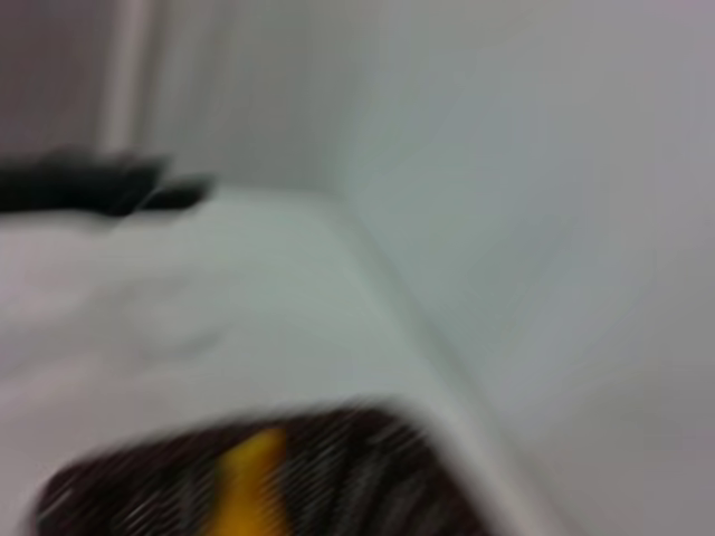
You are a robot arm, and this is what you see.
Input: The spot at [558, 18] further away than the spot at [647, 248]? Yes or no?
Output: yes
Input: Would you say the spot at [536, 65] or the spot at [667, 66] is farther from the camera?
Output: spot at [536, 65]
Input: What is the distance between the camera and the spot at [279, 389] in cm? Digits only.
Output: 57.4
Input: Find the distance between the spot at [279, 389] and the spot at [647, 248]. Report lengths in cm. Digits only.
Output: 30.9
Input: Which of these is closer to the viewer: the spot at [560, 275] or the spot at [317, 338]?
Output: spot at [560, 275]
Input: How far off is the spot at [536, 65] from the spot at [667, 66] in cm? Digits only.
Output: 12.6
